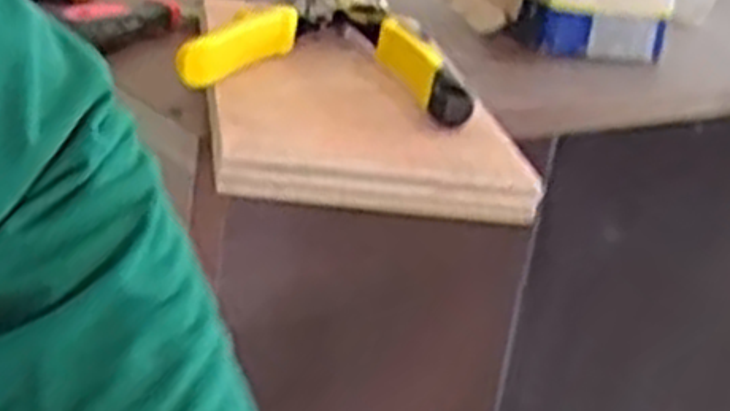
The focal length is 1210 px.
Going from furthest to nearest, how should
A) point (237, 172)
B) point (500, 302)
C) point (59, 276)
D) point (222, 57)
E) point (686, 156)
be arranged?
point (500, 302) > point (686, 156) > point (222, 57) > point (237, 172) > point (59, 276)

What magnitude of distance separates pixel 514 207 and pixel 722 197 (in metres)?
0.594

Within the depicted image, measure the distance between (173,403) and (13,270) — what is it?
0.065 metres

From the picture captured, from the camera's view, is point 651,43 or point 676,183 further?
point 676,183

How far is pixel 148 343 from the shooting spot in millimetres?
379

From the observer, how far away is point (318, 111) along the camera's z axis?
0.577m

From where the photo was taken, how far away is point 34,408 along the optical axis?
0.376m

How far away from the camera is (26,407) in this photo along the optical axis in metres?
0.376

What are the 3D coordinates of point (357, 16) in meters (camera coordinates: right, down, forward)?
(-0.004, -0.104, 0.664)

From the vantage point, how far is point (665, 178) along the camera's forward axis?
1093 millimetres

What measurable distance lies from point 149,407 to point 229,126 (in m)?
0.183

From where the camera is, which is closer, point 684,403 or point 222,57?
point 222,57

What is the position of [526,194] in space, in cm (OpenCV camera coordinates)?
(6.8, -0.5, 51.6)

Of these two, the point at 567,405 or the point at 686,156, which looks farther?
the point at 567,405

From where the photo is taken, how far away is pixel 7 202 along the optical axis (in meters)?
0.357

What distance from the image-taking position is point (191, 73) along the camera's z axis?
1.845 ft

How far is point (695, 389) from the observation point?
3.846ft

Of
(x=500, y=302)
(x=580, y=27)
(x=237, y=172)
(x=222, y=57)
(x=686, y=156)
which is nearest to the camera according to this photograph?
(x=237, y=172)

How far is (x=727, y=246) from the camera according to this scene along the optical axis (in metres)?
1.084

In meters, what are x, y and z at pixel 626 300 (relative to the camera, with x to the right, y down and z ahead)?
(0.252, 0.092, 1.184)

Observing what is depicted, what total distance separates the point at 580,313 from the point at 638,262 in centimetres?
9.9

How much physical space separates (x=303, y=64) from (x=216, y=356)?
0.872 feet

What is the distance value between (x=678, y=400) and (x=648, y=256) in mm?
154
